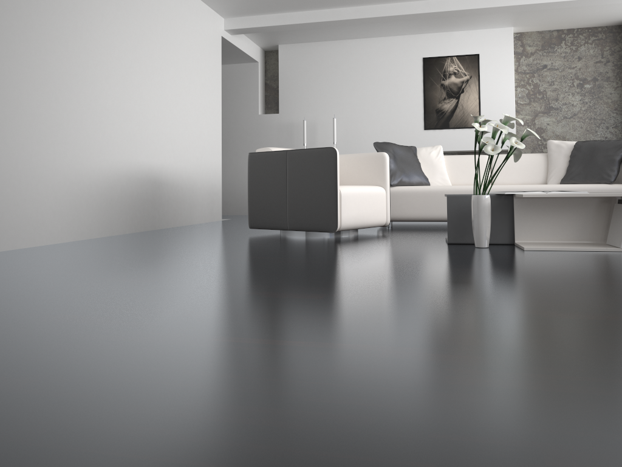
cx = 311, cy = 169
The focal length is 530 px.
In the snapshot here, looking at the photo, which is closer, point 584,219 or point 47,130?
point 584,219

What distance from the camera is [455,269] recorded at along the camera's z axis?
7.63 ft

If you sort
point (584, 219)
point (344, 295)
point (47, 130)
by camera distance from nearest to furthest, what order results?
point (344, 295) < point (584, 219) < point (47, 130)

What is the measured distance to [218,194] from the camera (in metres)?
6.41

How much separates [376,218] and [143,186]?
2.11 meters

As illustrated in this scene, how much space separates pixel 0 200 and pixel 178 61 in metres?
2.65

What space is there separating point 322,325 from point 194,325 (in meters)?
0.33

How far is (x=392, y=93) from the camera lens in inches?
294

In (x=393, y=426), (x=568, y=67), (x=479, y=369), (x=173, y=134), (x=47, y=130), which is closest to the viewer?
(x=393, y=426)

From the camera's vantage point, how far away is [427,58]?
7364mm

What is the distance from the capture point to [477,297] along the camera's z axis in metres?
1.72

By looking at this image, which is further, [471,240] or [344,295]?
[471,240]

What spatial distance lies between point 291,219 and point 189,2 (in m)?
3.00

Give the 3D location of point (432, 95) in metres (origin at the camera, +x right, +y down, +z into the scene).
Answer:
(1.67, -1.01, 7.33)

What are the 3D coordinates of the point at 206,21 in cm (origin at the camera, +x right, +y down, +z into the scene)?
(-120, -170, 615)

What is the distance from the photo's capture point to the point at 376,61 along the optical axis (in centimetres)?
753

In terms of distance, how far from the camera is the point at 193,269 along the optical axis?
2402mm

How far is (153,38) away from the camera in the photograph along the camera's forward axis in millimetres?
4990

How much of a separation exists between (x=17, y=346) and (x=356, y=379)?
783 millimetres

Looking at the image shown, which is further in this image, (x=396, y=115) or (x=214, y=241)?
(x=396, y=115)

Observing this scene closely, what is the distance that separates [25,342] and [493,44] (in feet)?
23.0

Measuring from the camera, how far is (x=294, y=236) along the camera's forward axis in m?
4.08

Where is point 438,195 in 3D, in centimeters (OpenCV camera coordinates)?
(117, 24, 488)
